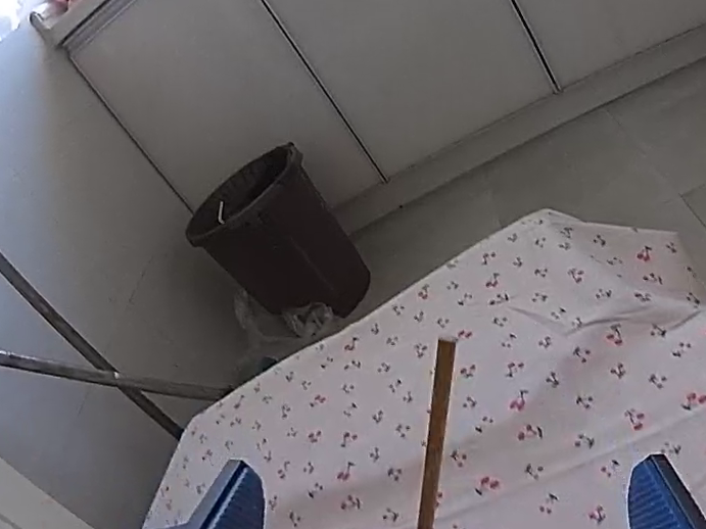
Prompt: i need the depth for the dark waste bin at (268, 229)
Answer in inches.
Response: 40.3 in

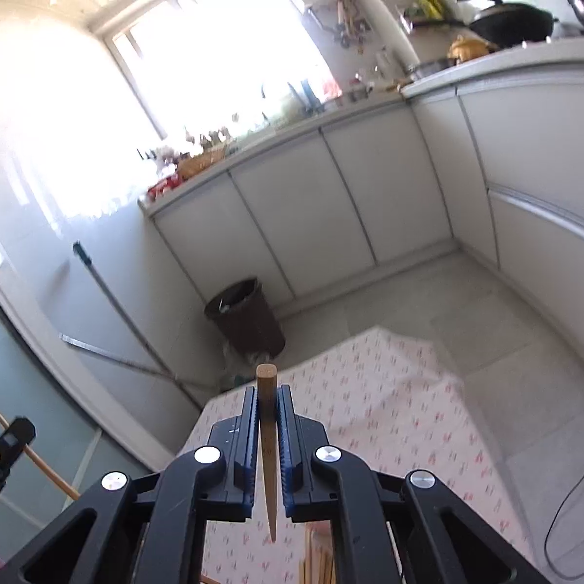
Prompt: i need the depth for the dark waste bin at (242, 314)
Answer in inches.
Response: 43.8 in

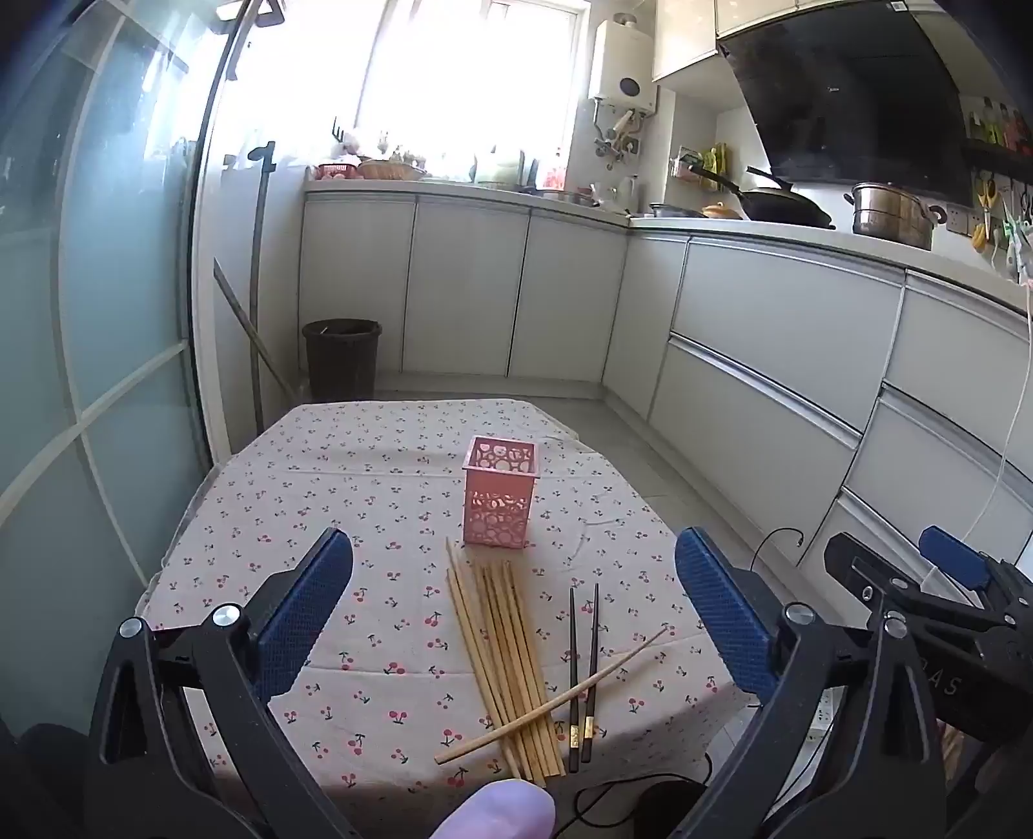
Prompt: i need the depth for the pink perforated holder at (489, 490)
Answer in inches.
Response: 15.7 in

